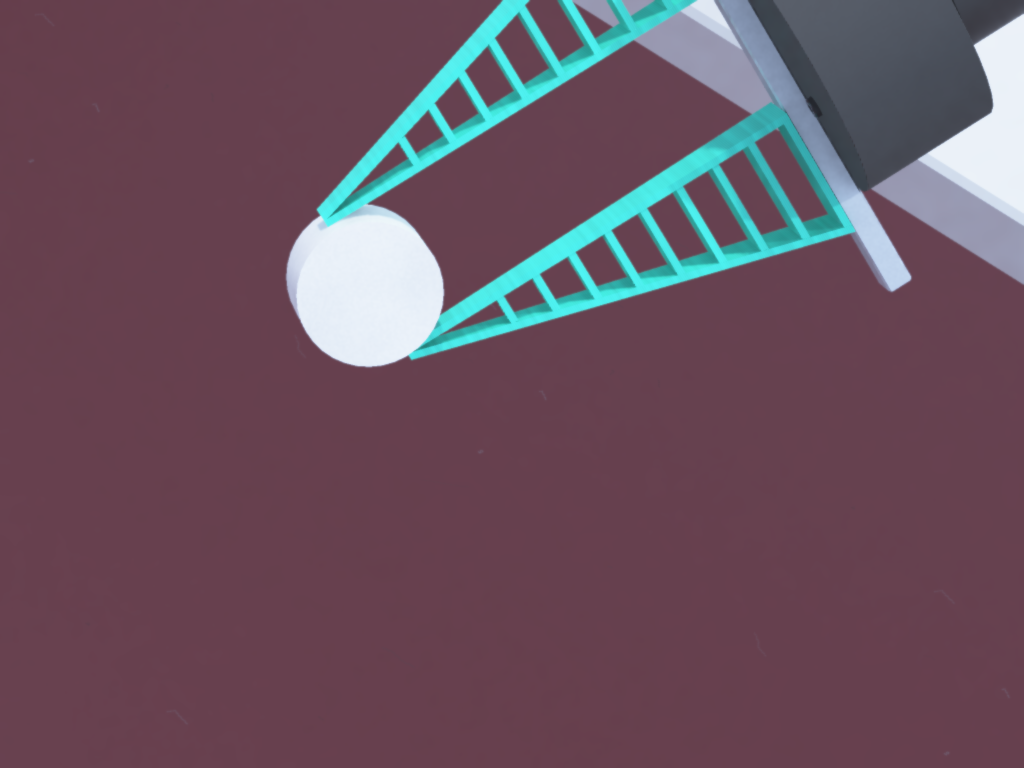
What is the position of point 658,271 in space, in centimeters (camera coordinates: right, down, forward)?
(3.3, -2.5, 90.2)

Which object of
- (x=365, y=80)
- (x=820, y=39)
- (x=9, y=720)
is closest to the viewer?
(x=820, y=39)

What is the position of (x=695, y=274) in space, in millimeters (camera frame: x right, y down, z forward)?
(41, -24, 895)

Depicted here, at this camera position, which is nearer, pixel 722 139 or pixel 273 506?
pixel 722 139

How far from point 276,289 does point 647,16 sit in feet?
2.772

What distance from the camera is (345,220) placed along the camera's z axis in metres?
0.880

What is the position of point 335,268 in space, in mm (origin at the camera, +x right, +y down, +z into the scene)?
(-38, -25, 877)

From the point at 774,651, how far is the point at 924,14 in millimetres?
845

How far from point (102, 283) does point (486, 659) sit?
0.231 meters

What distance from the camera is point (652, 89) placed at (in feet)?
5.847

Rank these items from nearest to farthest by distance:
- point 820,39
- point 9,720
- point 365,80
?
point 820,39 → point 9,720 → point 365,80

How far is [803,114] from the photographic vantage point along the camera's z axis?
89.2cm

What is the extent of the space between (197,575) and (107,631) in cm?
4.5

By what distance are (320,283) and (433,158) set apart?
0.037 m

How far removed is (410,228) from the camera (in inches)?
34.92

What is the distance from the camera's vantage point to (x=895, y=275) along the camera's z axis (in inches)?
35.58

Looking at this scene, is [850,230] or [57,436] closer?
[850,230]

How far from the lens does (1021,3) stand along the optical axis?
88.1 cm

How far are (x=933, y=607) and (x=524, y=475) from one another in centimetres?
18.1

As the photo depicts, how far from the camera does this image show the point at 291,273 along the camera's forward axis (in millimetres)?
888

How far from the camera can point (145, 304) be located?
1.706m

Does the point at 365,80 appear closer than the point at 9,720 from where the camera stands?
No

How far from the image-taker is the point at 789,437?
1718mm
